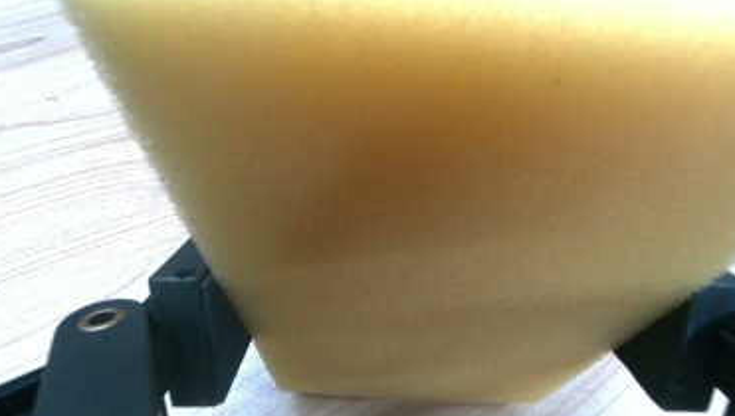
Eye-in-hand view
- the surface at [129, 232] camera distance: 153 mm
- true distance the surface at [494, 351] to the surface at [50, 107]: 205 mm
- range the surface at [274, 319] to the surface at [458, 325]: 30 mm
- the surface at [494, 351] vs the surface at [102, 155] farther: the surface at [102, 155]
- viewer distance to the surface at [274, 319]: 72 mm
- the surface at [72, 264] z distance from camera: 146 mm
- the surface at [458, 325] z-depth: 70 mm
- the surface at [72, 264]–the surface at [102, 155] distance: 48 mm
